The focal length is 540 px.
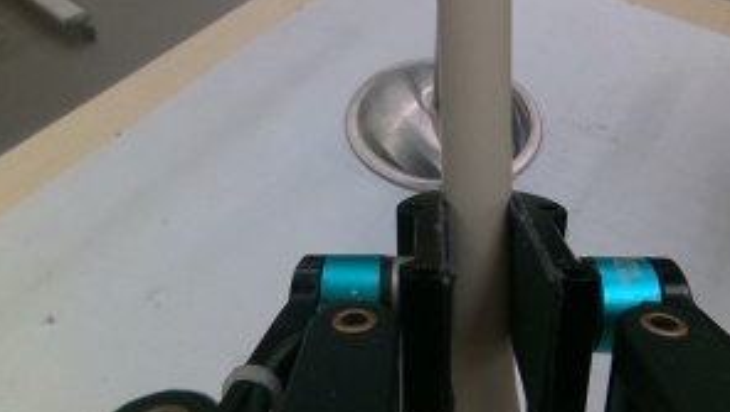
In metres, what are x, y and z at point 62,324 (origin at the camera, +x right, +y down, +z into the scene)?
(-0.169, 0.067, 0.320)

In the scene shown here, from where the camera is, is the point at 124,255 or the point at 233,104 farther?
the point at 233,104

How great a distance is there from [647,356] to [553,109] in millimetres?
384

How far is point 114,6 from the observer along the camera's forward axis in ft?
5.504

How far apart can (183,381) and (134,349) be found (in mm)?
36

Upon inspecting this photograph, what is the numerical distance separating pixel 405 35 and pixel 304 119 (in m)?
0.136

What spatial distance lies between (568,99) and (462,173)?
36.3 centimetres

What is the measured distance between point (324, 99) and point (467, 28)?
34.4cm

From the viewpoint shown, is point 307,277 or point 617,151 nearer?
point 307,277

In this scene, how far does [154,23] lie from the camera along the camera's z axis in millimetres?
1622

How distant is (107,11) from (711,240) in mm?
1762

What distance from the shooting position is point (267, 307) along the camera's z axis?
1.045ft

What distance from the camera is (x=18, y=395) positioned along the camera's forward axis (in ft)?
0.970

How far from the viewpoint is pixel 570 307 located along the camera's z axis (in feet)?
0.233

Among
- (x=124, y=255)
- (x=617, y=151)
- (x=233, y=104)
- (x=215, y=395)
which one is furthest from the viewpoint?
(x=233, y=104)

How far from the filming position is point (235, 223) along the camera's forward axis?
1.176 ft

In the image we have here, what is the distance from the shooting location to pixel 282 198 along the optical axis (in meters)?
0.369

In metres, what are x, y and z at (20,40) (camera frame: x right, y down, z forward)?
(-0.939, -0.454, 1.583)

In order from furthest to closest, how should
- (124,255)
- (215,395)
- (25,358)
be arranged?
(124,255), (25,358), (215,395)

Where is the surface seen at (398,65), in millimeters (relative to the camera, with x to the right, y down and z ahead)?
(29, -117, 447)

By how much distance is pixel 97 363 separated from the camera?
303mm

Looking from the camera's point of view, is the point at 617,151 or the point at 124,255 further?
the point at 617,151

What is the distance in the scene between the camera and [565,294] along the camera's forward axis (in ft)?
0.233
